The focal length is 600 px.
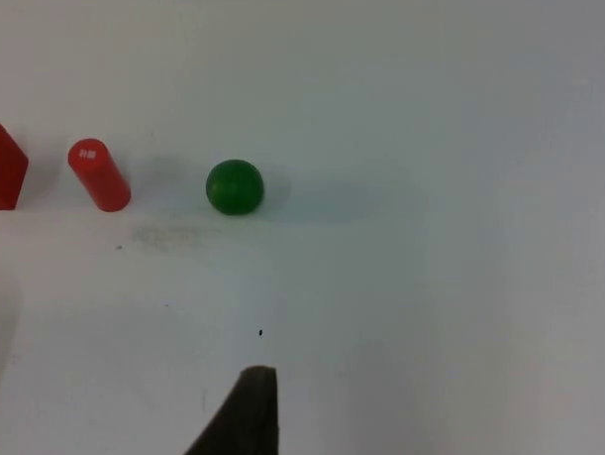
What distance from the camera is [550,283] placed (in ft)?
1.46

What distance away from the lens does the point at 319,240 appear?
1.534 feet

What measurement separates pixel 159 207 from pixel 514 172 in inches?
11.32

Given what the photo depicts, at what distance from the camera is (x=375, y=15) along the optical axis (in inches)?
23.09

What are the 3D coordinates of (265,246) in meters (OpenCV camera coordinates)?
(-0.028, 0.015, 0.466)

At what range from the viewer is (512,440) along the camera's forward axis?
39.0 cm

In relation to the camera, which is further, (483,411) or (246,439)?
(483,411)

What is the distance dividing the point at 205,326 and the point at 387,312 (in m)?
0.13

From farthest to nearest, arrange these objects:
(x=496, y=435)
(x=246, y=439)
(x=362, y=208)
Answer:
(x=362, y=208), (x=496, y=435), (x=246, y=439)

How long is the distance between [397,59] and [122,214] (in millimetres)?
281

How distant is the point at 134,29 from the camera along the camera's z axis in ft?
1.92

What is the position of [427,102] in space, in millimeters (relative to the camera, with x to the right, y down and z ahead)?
(109, -109, 532)

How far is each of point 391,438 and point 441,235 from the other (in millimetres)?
159

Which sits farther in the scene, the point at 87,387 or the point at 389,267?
the point at 389,267

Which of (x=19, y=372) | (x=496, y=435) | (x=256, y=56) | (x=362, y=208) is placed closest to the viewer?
(x=496, y=435)

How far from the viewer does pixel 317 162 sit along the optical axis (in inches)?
19.87

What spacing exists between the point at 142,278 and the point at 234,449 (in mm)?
390

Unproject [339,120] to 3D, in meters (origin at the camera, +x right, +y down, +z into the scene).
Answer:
(0.032, -0.093, 0.526)

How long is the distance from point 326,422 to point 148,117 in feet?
0.99

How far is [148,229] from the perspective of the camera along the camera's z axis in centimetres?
47.6

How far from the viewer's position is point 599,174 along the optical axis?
1.606ft

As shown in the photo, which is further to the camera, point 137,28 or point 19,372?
point 137,28

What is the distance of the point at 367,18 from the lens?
58.4 cm
